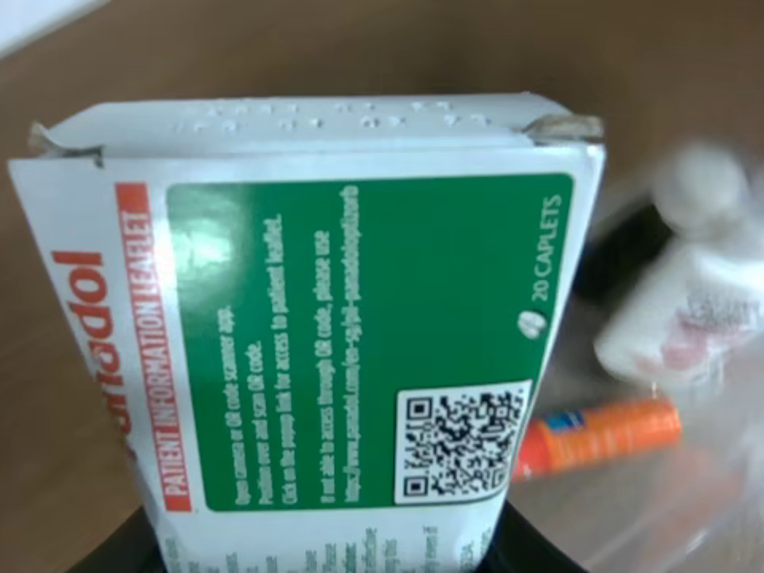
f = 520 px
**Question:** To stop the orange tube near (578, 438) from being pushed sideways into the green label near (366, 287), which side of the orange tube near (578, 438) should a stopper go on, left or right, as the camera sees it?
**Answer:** left

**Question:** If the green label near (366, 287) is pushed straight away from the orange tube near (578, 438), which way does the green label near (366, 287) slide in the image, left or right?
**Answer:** left

